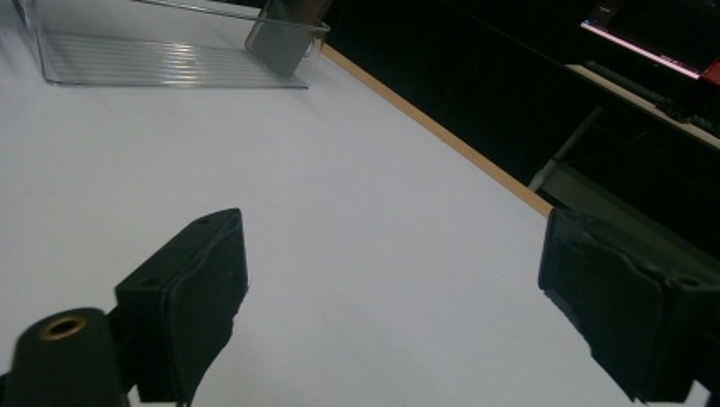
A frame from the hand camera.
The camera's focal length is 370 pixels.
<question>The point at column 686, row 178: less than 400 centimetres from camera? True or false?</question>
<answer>True.</answer>
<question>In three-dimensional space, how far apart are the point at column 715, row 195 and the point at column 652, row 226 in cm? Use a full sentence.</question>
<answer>The 3D distance between the point at column 715, row 195 and the point at column 652, row 226 comes to 28.2 centimetres.</answer>
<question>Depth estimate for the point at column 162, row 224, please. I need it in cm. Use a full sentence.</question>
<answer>The z-distance from the camera to the point at column 162, row 224 is 21.6 centimetres.</answer>
